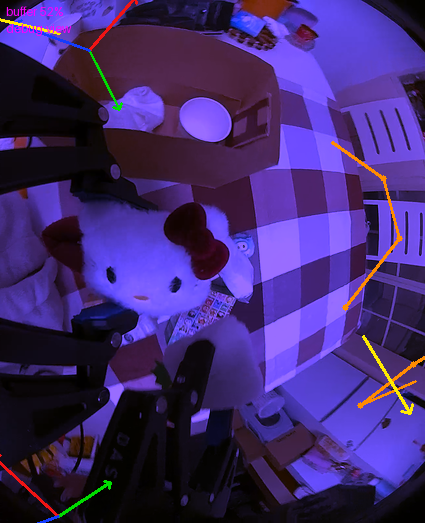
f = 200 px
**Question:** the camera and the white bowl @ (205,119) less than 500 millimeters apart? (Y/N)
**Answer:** Y

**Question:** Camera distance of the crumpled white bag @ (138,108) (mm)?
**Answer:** ~222 millimeters

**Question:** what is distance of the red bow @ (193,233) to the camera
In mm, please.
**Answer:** ~82 millimeters

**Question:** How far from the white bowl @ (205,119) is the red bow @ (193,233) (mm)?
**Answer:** ~233 millimeters

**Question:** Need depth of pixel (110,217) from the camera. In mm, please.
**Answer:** ~84 millimeters

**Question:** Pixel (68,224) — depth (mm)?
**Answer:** ~88 millimeters

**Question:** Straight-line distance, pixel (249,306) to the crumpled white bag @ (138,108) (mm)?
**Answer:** ~392 millimeters

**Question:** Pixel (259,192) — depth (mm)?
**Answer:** ~347 millimeters

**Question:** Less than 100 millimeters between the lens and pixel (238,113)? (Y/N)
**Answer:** N

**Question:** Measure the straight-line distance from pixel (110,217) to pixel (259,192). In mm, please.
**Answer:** ~315 millimeters

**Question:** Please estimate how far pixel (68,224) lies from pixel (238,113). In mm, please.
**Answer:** ~253 millimeters

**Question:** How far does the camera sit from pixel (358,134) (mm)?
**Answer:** ~731 millimeters

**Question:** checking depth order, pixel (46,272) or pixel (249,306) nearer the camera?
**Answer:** Pixel (46,272)

